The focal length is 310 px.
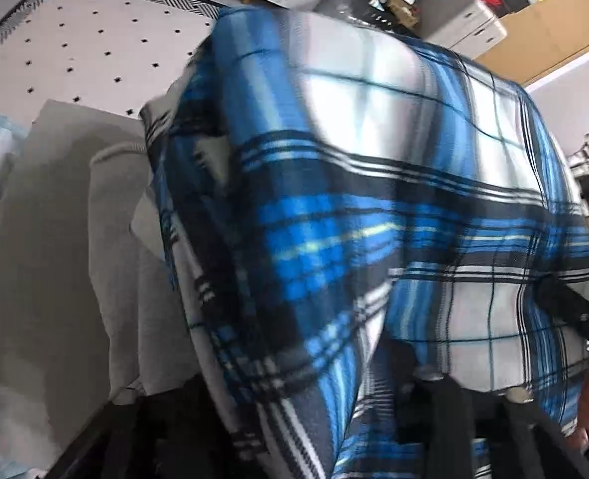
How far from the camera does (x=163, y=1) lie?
0.89m

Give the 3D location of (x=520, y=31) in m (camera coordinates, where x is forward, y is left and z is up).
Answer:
(1.225, -1.421, 1.362)

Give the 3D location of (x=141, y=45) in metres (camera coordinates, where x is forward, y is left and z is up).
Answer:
(0.769, 0.516, 0.633)

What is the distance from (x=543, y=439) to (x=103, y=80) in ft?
3.31

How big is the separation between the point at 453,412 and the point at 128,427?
0.08 meters

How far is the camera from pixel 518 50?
4.482 feet

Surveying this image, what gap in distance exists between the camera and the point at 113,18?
2.447 ft

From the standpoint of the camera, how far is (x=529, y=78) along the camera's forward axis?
153.3 centimetres

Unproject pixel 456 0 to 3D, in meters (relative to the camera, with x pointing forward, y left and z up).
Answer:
(0.998, -0.761, 1.176)

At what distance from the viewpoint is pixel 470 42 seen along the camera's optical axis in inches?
42.02

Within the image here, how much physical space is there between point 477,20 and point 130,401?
5.301ft

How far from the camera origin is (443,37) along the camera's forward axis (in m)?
1.09

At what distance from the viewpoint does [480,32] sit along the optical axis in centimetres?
99.5

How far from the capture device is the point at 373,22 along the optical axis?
0.95 m

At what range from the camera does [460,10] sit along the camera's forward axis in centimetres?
96.5
